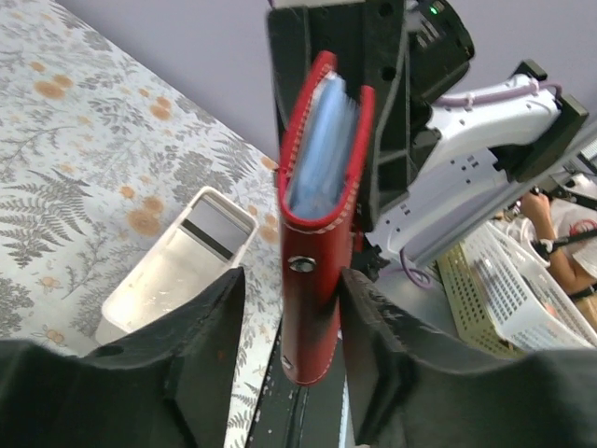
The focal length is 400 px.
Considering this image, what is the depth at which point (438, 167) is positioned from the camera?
0.528 metres

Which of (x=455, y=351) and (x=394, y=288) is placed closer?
(x=455, y=351)

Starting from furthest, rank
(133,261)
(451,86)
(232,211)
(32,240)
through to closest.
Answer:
(232,211), (133,261), (32,240), (451,86)

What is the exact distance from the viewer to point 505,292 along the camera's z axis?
79.7 centimetres

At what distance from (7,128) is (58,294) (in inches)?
9.92

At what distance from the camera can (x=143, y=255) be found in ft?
1.687

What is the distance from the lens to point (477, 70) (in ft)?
2.424

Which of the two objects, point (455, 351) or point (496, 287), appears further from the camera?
point (496, 287)

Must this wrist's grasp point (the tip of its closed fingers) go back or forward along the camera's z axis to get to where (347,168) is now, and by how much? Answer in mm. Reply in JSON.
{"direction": "back", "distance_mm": 33}

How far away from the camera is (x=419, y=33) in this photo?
271 millimetres

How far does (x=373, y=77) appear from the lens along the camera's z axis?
0.616 feet

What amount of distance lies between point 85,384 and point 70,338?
418mm

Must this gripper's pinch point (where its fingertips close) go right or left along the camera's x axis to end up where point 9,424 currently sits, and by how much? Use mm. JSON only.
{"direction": "left", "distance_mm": 23}

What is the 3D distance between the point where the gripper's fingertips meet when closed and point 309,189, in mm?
49

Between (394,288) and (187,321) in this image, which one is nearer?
(187,321)

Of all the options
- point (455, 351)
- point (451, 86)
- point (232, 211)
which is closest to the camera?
point (455, 351)

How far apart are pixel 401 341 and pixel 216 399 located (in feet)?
0.169

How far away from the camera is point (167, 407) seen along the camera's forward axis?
6.4 centimetres

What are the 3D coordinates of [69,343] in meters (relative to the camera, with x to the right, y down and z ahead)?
(-0.227, 0.118, 0.393)

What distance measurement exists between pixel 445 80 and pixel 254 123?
24.48 inches

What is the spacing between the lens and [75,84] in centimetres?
64.8

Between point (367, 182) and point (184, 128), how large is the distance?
0.661 metres

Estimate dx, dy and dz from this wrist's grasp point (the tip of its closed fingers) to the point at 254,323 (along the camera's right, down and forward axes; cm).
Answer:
(-5.9, 11.7, 40.2)

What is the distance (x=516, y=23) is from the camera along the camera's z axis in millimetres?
685

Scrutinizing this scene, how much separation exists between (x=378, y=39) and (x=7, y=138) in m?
0.512

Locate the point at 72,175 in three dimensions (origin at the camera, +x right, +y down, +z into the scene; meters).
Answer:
(-0.299, -0.065, 0.527)

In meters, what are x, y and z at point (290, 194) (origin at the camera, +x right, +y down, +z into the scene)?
(-0.002, -0.008, 0.109)
